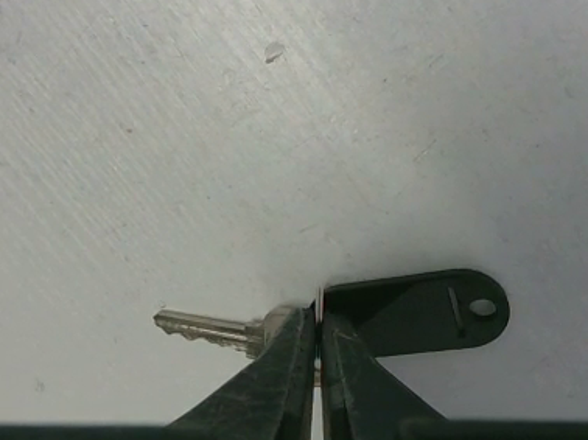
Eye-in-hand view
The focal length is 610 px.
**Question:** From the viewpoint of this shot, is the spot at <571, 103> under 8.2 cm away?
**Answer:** No

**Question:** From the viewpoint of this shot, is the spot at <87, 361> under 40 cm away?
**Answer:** Yes

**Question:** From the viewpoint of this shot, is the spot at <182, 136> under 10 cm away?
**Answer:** No

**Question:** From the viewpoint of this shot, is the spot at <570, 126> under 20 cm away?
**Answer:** Yes

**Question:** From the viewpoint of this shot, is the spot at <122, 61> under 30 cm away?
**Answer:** Yes

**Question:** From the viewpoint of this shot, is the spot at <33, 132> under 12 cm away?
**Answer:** No

